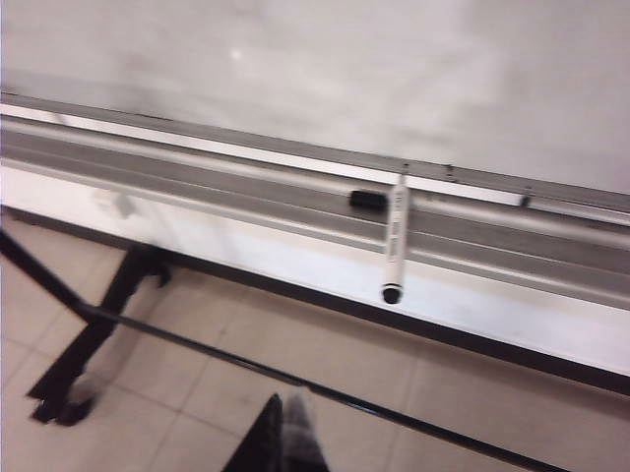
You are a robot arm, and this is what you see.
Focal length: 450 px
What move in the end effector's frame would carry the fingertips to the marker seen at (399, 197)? 78mm right, 43mm down and 280mm forward
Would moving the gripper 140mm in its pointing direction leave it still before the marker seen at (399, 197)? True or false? true
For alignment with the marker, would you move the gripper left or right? right
